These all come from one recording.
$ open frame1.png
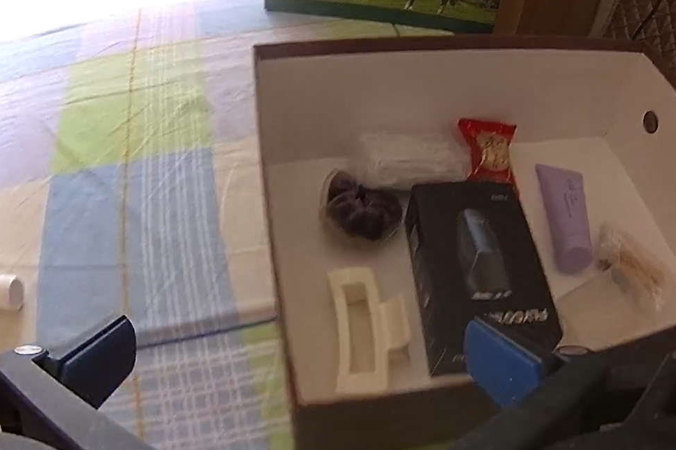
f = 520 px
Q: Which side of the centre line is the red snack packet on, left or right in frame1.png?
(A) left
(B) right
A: (B) right
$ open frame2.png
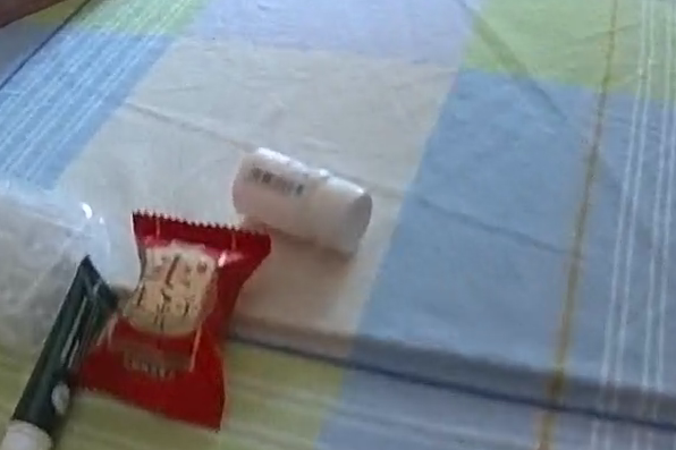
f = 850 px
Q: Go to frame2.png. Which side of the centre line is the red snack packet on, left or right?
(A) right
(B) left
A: (B) left
